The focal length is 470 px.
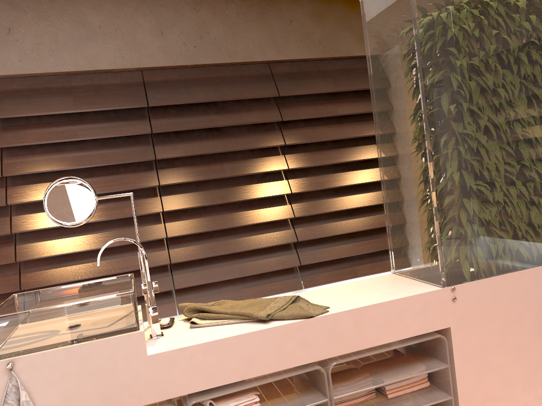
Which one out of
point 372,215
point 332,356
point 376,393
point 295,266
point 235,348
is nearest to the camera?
point 235,348

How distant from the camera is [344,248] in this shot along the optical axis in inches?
150

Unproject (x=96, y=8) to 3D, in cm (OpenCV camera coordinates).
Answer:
(-122, -136, 328)

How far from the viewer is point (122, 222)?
3354mm

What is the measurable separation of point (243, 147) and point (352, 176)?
938 millimetres

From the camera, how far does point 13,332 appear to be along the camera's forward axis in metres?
1.33

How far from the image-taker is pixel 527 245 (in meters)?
1.85

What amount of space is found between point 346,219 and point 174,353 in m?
2.57

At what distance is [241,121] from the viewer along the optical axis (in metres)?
3.52

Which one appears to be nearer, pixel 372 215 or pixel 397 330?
pixel 397 330

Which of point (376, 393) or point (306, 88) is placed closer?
point (376, 393)

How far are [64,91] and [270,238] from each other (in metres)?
1.80

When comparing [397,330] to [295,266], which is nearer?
[397,330]

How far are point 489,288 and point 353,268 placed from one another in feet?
6.74

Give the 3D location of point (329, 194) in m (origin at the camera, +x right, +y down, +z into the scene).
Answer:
(0.47, -0.07, 3.81)

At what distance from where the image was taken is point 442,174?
1.73m

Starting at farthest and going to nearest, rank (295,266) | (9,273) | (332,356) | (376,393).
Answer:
(295,266)
(9,273)
(376,393)
(332,356)

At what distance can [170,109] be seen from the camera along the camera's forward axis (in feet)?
11.3

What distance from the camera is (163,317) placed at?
3.37 m

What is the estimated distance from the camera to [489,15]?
5.85 ft

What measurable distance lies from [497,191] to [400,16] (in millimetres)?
764

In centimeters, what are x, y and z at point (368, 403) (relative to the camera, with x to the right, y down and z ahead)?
(37, 77, 180)

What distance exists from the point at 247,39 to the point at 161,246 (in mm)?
1700
